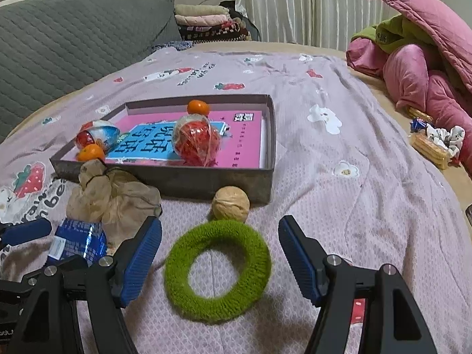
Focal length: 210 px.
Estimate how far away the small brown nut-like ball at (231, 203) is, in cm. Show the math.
Physical span ≈ 3.0 cm
Endpoints: (212, 201), (249, 205)
Span in pixels = √((249 − 212)² + (205 − 201)²) = 37 px
Distance from the camera = focal length × physical span ÷ span in pixels = 210 × 3.0 ÷ 37 = 17.0 cm
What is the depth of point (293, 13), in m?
1.974
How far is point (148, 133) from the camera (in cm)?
32.2
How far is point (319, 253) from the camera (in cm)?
7.8
